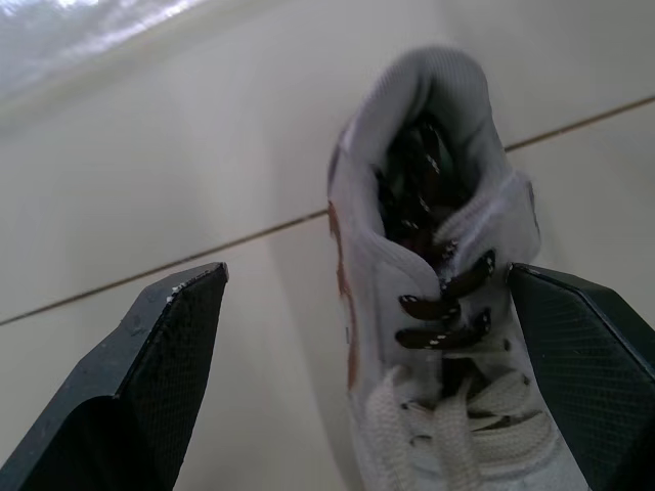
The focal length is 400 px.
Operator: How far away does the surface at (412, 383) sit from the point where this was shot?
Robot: about 4.0 inches
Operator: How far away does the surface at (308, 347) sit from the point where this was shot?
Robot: about 5.6 inches
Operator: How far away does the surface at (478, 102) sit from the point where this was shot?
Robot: about 4.4 inches
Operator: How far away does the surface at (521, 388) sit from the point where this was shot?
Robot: about 3.8 inches
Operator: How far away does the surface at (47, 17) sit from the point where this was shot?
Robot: about 7.1 inches
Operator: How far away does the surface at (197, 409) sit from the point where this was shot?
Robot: about 3.1 inches
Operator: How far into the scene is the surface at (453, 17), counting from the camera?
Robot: about 6.0 inches
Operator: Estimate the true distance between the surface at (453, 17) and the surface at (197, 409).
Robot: about 6.2 inches
